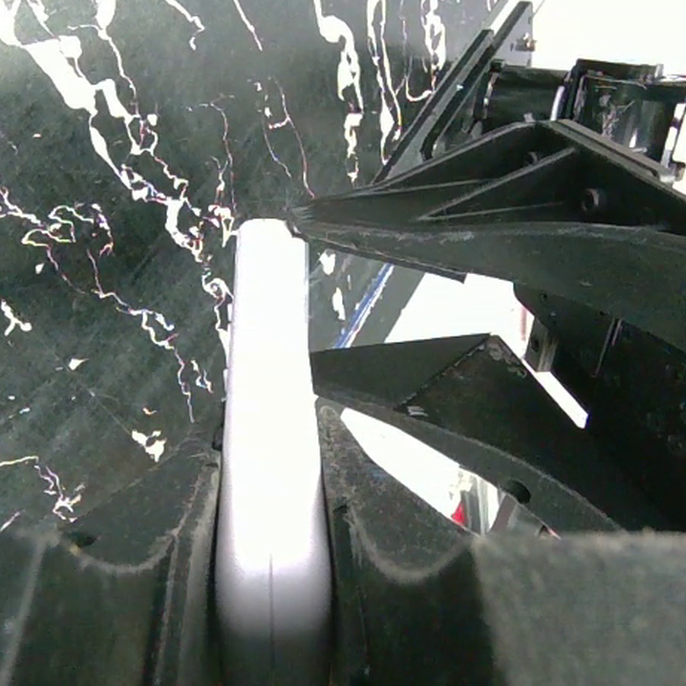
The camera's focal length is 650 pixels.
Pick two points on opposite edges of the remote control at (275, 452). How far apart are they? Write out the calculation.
True span ≈ 1.6 cm
Edges: (222, 452), (319, 452)
Span in pixels = 319 - 222 = 97 px
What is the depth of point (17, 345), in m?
0.23
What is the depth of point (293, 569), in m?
0.09
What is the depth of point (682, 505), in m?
0.16
